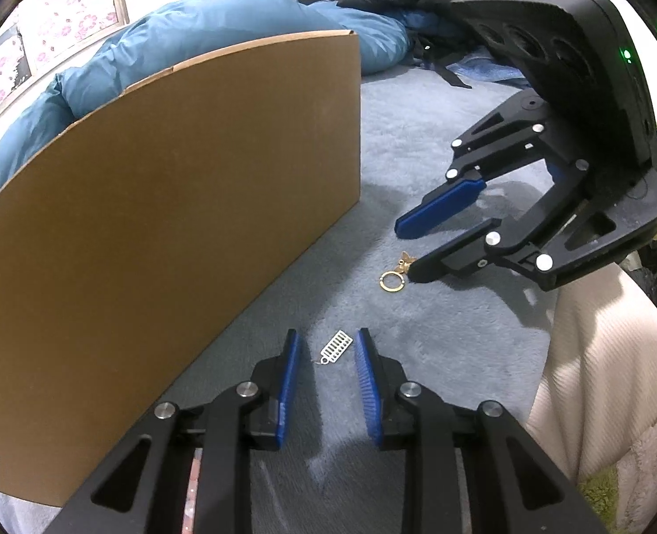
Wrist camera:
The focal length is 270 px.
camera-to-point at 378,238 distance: 15.6 cm
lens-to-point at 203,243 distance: 9.0 cm
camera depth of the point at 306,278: 14.1 cm
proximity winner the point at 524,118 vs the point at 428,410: the point at 428,410
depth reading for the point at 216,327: 11.7 cm
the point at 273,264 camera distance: 13.3 cm
